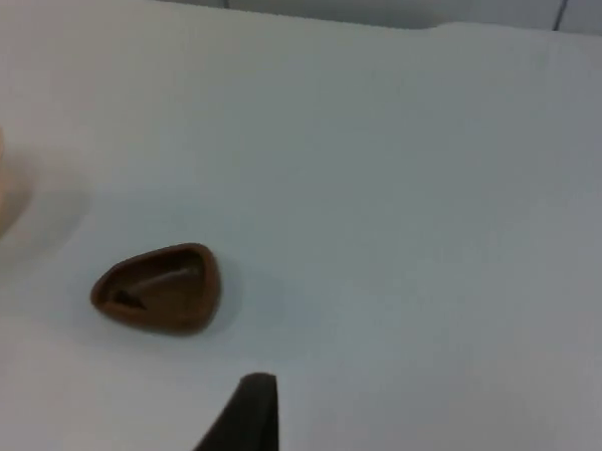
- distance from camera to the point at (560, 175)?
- 0.551 metres
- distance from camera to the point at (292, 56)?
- 0.693 metres
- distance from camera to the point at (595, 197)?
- 0.532 metres
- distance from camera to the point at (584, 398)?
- 0.407 metres
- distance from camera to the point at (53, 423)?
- 0.409 metres
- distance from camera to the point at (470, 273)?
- 0.480 metres
